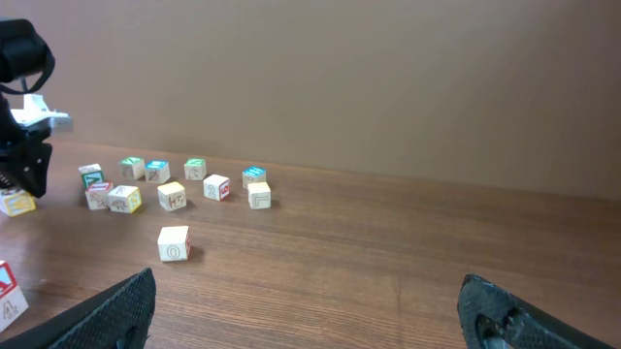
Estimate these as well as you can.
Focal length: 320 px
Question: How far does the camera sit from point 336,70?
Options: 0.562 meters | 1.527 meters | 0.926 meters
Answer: 0.562 meters

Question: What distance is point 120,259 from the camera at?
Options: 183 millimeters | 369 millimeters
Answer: 369 millimeters

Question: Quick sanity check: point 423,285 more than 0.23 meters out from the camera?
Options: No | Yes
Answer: Yes

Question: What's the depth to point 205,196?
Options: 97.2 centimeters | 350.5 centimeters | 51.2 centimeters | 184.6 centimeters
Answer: 51.2 centimeters

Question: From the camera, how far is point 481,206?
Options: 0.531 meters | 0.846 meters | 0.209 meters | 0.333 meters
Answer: 0.531 meters

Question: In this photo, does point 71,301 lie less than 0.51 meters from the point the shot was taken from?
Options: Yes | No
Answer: Yes

